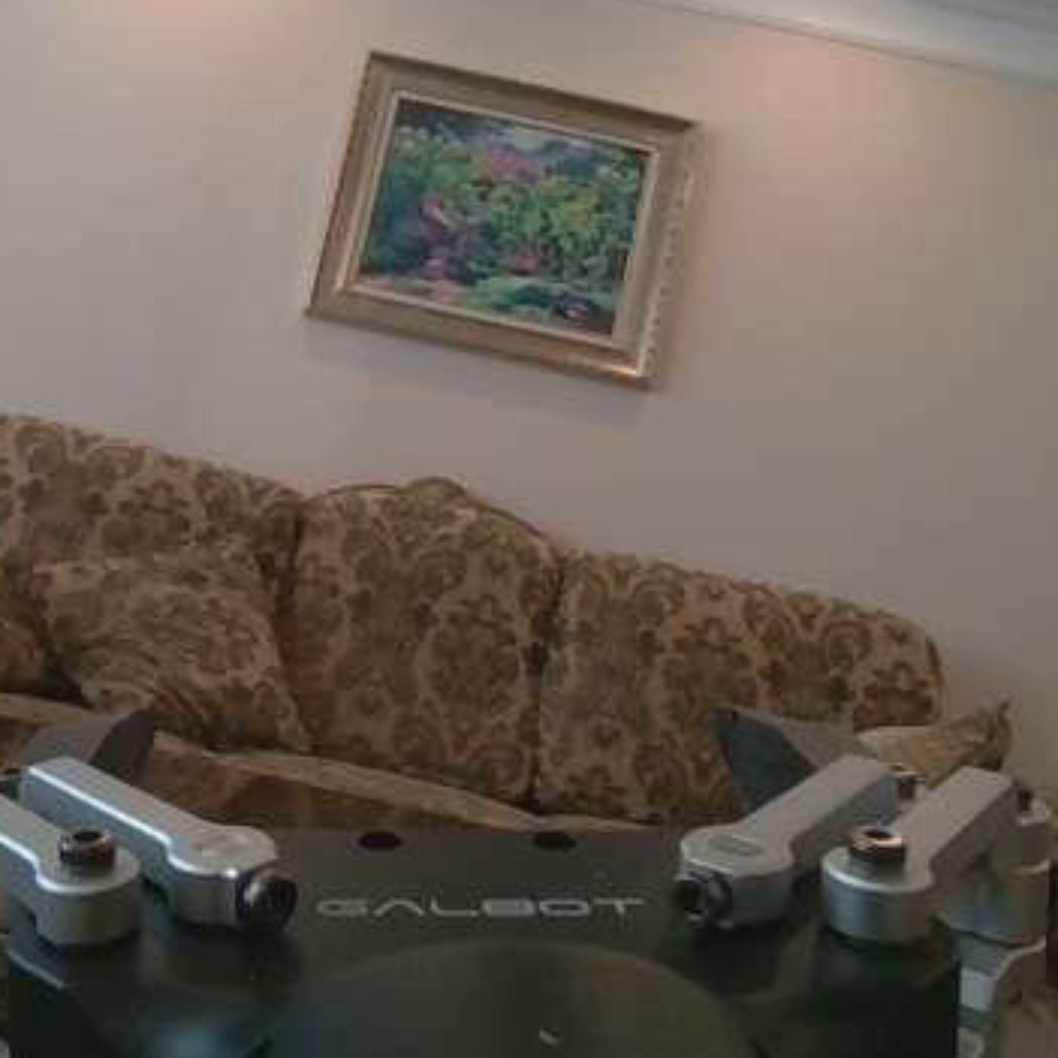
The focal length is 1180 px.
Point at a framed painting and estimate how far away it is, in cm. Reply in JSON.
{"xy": [501, 212], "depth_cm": 262.7}
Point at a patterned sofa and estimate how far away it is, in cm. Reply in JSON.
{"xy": [396, 628], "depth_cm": 218.6}
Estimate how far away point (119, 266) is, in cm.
261.1
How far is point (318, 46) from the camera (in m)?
2.71
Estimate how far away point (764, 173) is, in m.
2.67
